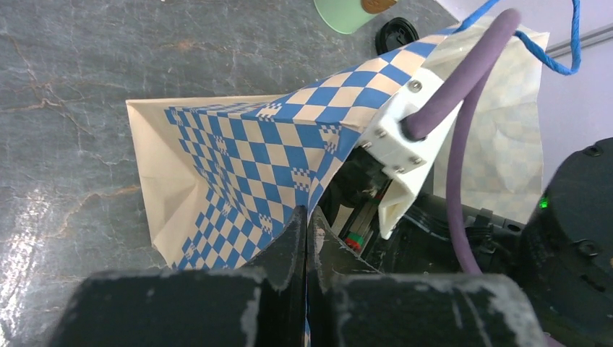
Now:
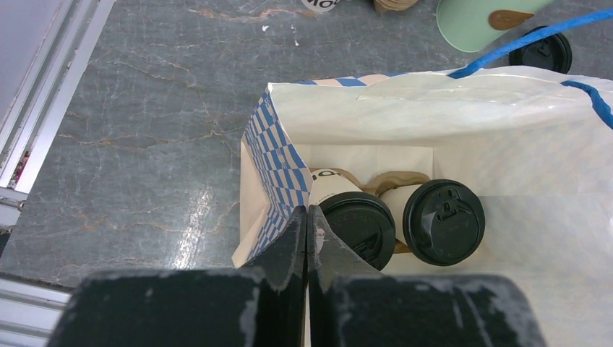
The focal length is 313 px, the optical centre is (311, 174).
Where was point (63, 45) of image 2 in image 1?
out of view
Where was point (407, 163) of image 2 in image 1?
hidden
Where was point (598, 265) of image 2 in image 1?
hidden
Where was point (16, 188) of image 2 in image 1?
out of view
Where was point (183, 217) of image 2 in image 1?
[4, 220]
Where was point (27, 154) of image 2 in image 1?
out of view
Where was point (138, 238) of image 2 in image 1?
out of view
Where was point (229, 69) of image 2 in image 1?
[65, 17]
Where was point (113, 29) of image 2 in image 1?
out of view
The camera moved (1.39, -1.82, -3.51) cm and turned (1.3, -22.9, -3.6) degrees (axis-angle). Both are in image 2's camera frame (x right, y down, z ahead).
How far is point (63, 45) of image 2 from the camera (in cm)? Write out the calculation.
In image 1: out of view, so can't triangulate
Depth by eye ≈ 38.4 cm
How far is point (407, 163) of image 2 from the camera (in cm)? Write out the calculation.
In image 1: hidden, so can't triangulate
Depth by eye ≈ 42.2 cm
